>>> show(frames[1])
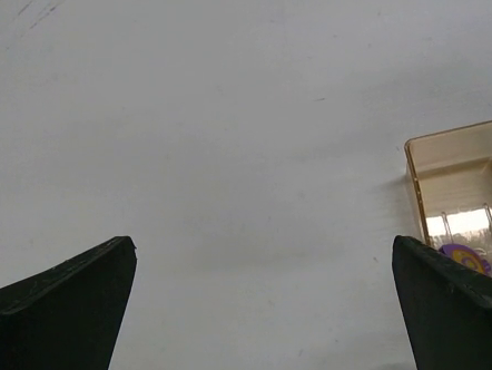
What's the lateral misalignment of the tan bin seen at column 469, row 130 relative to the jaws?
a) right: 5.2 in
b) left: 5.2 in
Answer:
a
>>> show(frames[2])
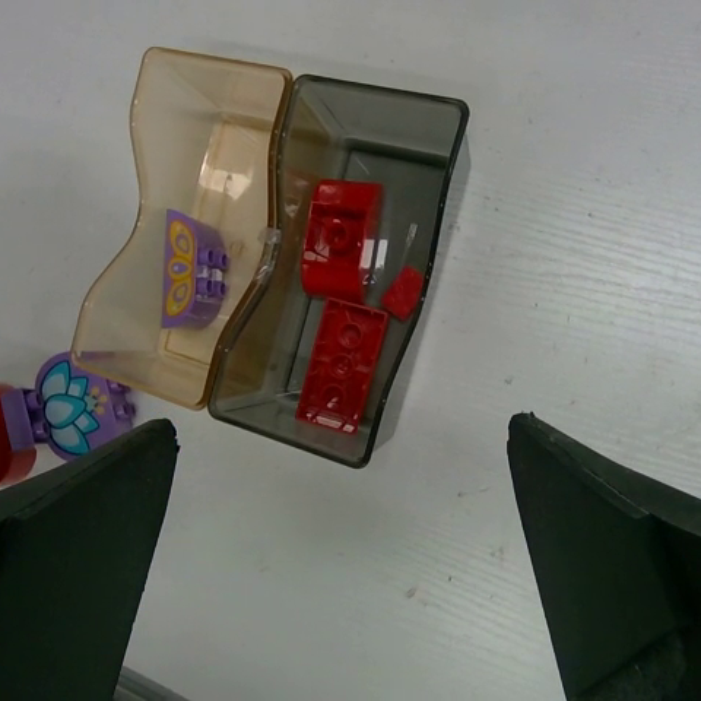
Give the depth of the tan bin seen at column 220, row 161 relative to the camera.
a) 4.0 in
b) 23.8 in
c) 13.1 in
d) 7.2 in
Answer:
c
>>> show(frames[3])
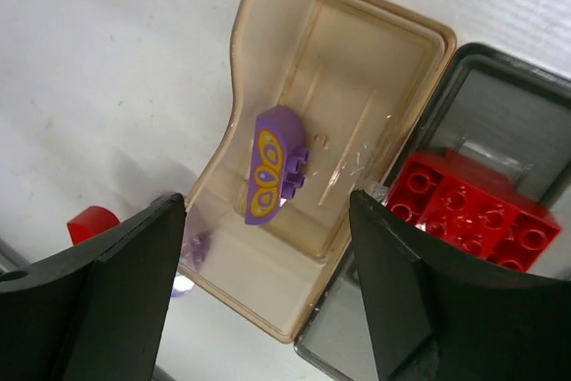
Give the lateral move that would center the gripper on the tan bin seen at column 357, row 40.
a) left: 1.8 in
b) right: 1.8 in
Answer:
b
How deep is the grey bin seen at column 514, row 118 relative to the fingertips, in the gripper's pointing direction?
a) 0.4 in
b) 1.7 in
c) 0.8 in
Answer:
b
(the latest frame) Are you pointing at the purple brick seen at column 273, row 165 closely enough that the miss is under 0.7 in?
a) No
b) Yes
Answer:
a
